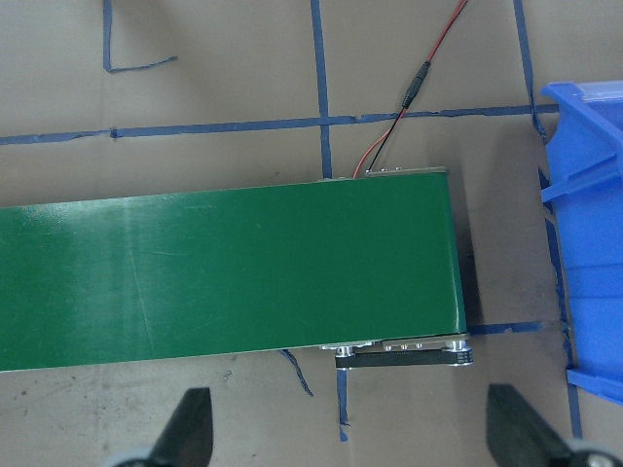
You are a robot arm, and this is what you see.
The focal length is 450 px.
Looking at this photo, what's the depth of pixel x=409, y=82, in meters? 0.513 meters
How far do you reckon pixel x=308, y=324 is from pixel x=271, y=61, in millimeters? 302 millimeters
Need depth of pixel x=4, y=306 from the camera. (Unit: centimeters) 41.3 centimeters
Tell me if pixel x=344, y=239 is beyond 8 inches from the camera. yes
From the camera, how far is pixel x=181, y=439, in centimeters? 11.5 centimeters
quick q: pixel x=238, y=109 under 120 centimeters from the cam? yes
